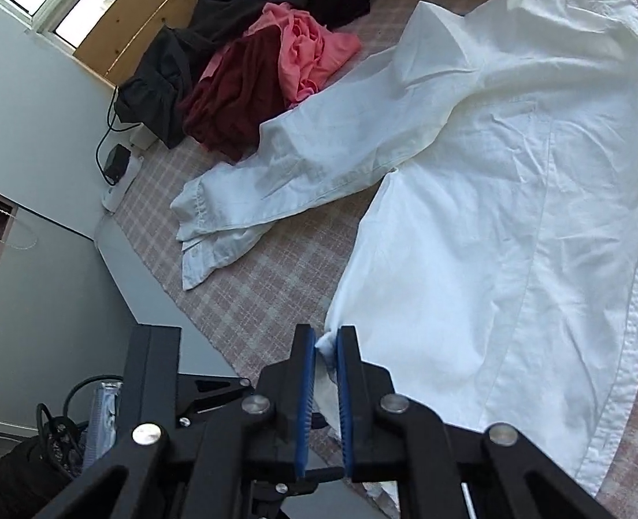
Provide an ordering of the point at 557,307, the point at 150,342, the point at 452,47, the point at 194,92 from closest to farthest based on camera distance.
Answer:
the point at 150,342
the point at 557,307
the point at 452,47
the point at 194,92

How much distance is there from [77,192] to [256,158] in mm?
470

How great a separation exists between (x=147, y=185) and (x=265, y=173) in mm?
344

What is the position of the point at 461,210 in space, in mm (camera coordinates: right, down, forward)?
(112, -38, 262)

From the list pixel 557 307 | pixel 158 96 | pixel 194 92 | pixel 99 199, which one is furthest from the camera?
pixel 99 199

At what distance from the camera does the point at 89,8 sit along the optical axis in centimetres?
48.1

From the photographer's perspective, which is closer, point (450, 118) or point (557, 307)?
point (557, 307)

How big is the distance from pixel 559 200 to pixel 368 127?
0.192 metres

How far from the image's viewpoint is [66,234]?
638mm

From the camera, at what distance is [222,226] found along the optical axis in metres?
0.396

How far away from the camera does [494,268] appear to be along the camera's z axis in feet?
0.774

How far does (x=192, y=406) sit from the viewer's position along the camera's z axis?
0.218 metres

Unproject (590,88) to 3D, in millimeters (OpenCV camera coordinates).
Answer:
(244, -150, 220)

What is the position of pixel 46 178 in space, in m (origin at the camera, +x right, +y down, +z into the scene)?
(-0.562, -0.158, 0.558)

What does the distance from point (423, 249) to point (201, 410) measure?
0.664 feet

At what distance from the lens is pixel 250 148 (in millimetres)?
455

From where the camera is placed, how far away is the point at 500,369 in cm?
21.4

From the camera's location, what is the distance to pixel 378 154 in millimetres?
302

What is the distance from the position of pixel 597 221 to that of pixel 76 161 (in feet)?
2.715

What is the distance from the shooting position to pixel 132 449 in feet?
0.211

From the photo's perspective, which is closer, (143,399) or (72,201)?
(143,399)

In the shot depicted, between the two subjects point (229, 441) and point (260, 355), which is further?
point (260, 355)

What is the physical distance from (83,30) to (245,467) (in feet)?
2.695
